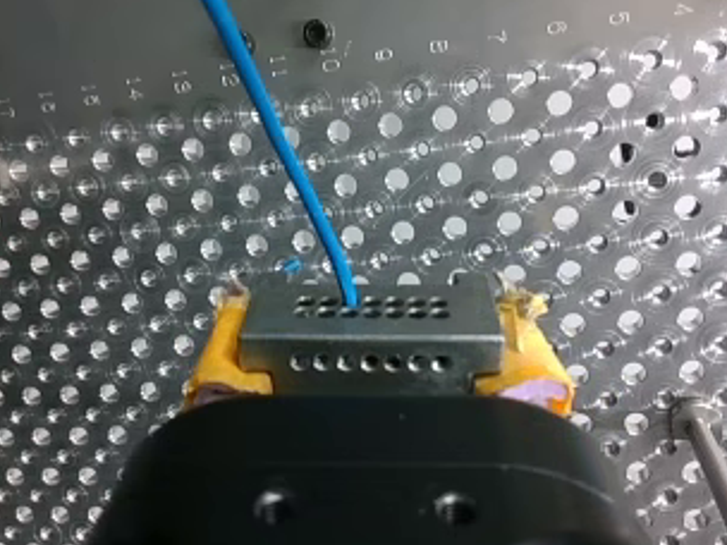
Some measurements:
Depth estimate for point column 269, row 92, please. Tell me briefly.
Answer:
Close to 10.9 in.
Between point column 345, row 245 and point column 402, row 474, which is at greater depth? Tell me briefly.
Answer:
Looks like point column 345, row 245.
The desk at column 579, row 161 — depth? Tell me briefly.
Answer:
I'd say 10.1 in.
When you look at this picture and think about how far things are from the camera, which would you say is nearer, point column 187, row 519 or point column 182, row 113? Tell me briefly.
Answer:
Point column 187, row 519 is the nearer one.
Tell me if point column 587, row 276 is beyond 16 in from the camera.
Answer:
no
Quick one: depth of point column 333, row 486? Tell me briefly.
Answer:
2.9 in or so.
